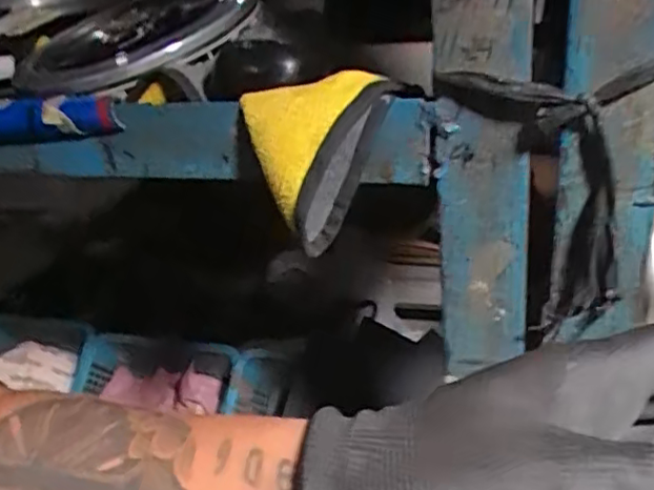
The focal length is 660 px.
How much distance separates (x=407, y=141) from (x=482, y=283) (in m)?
0.09

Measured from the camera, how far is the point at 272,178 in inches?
13.37

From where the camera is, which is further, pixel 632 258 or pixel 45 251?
pixel 45 251

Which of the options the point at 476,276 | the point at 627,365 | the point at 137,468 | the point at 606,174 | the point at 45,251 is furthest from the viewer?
the point at 45,251

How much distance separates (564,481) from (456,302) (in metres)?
0.19

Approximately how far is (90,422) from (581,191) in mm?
252

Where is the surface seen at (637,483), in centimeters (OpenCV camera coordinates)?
(8.4, 6.4, 17.8)

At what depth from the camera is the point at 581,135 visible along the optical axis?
0.30 meters

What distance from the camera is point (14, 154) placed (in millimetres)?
421

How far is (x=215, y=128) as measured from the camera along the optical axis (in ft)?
1.19

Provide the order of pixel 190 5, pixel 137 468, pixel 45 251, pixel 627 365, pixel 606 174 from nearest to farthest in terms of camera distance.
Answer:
pixel 627 365
pixel 137 468
pixel 606 174
pixel 190 5
pixel 45 251

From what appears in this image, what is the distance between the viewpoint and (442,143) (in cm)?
33.0

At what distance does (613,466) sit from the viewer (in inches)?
7.08

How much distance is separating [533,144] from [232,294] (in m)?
1.05

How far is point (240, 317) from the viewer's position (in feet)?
4.35

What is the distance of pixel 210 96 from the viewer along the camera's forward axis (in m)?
0.38

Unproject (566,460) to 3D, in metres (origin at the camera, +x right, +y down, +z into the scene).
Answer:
(0.066, 0.059, 0.182)

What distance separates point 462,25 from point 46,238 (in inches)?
53.81

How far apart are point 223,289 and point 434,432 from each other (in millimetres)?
1158

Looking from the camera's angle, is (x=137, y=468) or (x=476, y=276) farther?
(x=476, y=276)

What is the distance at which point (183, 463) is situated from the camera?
0.26 m

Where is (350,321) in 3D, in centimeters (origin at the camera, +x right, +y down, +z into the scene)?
(4.3, 13.7, 118.7)

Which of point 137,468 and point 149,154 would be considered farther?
point 149,154
